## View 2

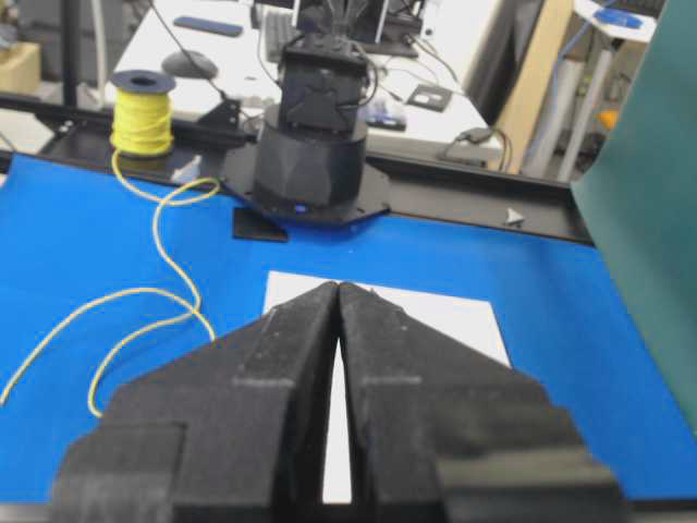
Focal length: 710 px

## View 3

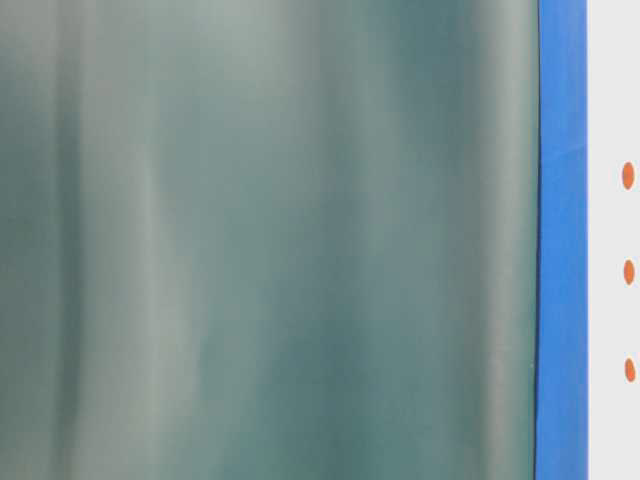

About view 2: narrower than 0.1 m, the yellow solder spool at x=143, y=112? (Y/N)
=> Y
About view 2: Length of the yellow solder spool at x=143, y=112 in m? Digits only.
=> 0.10
